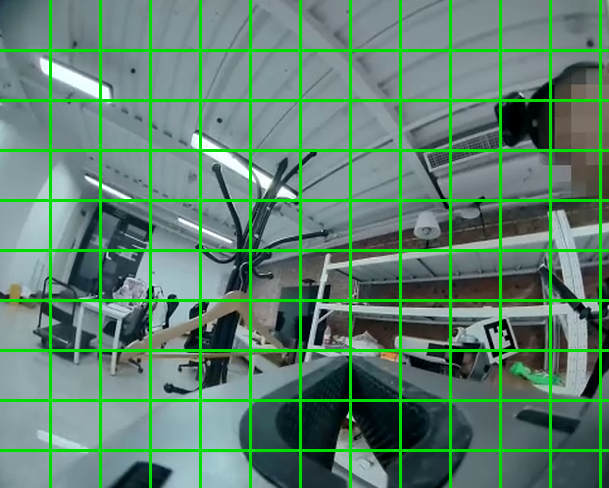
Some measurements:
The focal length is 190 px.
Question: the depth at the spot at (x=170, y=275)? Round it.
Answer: about 16 feet

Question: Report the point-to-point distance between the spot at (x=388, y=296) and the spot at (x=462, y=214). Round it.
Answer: about 4 feet

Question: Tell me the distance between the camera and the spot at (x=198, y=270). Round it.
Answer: about 17 feet

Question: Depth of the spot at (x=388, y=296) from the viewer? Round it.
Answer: about 6 feet

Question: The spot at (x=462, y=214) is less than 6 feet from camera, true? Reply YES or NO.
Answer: YES

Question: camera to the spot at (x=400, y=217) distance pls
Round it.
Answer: about 8 feet

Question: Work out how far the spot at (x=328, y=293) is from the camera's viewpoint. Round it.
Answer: about 7 feet

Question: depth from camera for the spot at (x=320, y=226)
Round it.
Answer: about 11 feet

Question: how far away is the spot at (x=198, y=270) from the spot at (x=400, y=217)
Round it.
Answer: about 17 feet

